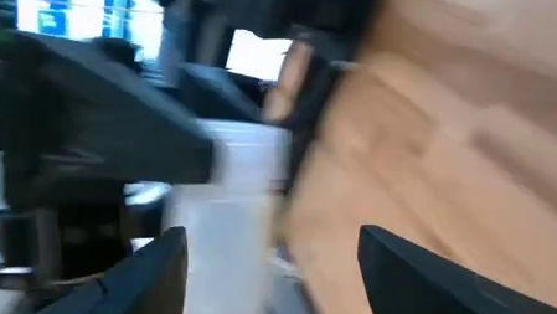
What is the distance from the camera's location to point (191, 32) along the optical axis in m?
0.951

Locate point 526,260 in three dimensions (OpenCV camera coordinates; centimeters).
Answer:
(19.4, 8.1, 33.1)

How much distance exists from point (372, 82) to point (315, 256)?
0.837 feet

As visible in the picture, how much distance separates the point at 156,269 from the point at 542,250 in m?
0.336

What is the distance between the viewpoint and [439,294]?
0.072m

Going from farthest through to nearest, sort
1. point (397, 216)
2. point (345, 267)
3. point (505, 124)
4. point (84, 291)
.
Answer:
point (345, 267) → point (397, 216) → point (505, 124) → point (84, 291)

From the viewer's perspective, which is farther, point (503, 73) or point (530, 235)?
point (503, 73)

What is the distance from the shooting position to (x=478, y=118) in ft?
1.239

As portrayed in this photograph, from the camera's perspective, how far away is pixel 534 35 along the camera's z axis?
341mm

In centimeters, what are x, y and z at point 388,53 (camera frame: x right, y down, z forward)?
(12.6, -11.9, 48.3)

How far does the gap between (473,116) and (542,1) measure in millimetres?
100

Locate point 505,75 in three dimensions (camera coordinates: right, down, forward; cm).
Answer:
(19.0, -6.9, 35.9)

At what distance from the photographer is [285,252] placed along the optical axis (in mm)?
660

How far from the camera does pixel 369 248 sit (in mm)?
100

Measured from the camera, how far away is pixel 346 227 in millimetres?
529

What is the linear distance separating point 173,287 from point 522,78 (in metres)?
0.353

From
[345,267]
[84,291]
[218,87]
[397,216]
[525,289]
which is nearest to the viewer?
[84,291]

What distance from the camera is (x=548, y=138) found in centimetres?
32.5

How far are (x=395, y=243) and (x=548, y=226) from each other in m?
0.288

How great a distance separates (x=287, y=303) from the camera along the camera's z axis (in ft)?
2.116

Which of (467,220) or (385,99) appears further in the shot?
(385,99)

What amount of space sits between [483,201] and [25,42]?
365 millimetres

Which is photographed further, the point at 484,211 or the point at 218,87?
the point at 484,211
